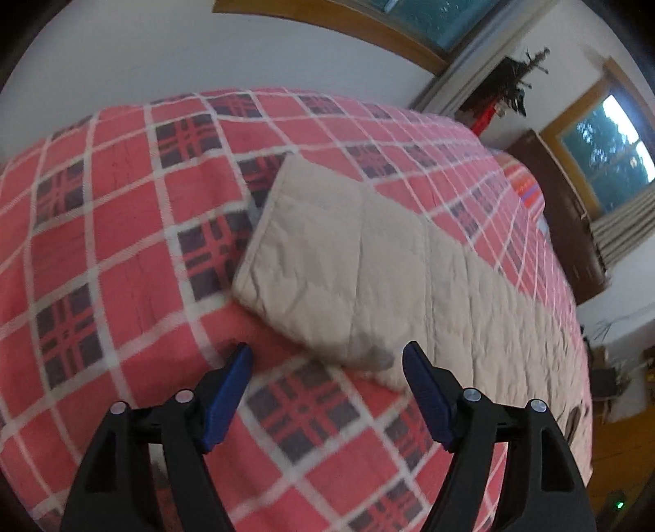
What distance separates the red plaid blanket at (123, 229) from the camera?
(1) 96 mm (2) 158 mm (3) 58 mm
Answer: 1
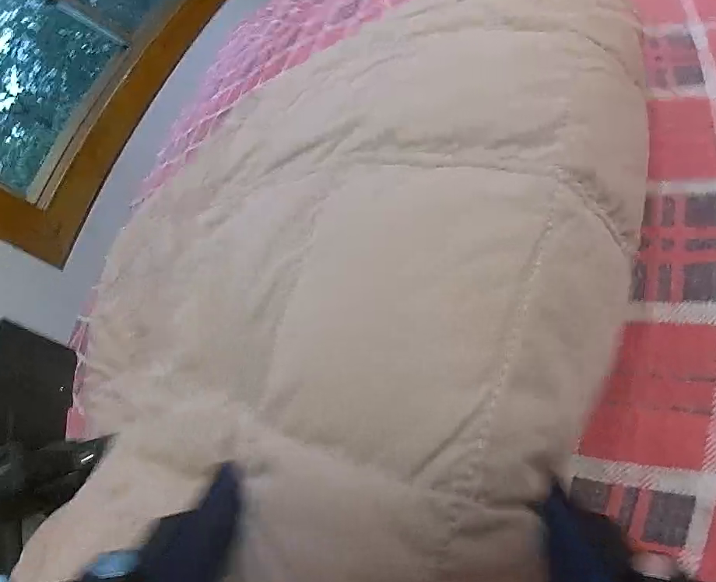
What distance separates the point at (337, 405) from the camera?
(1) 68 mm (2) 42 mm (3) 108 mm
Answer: 3
